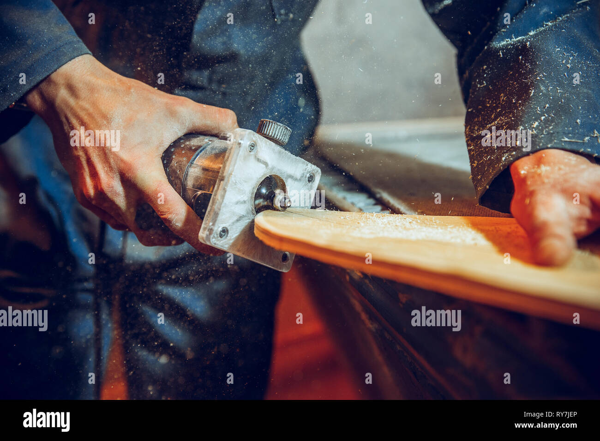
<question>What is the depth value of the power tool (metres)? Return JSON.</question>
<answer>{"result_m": 0.30}</answer>
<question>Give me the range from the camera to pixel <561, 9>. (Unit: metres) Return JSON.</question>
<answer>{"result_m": 0.39}</answer>
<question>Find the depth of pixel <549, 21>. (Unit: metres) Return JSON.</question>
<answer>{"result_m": 0.39}</answer>
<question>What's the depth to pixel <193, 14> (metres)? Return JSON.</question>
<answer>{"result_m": 0.42}</answer>
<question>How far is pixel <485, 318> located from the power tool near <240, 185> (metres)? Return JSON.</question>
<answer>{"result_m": 0.19}</answer>
